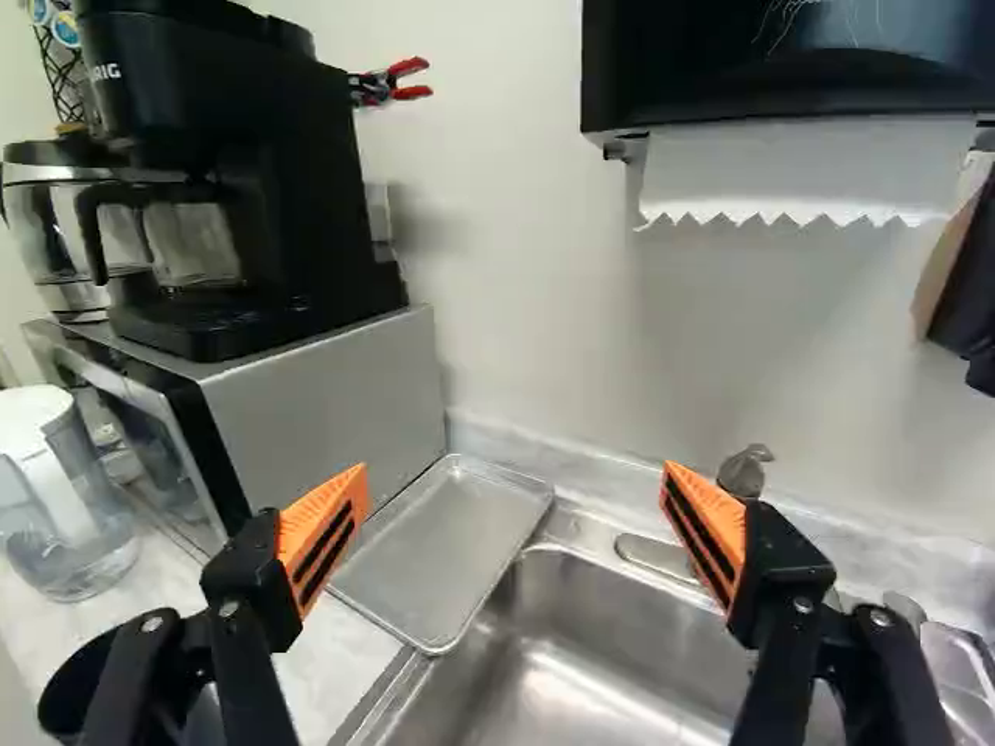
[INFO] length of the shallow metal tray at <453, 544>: 32 centimetres
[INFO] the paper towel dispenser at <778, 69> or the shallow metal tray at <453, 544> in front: the paper towel dispenser
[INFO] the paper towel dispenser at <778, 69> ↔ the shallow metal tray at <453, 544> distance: 61 centimetres
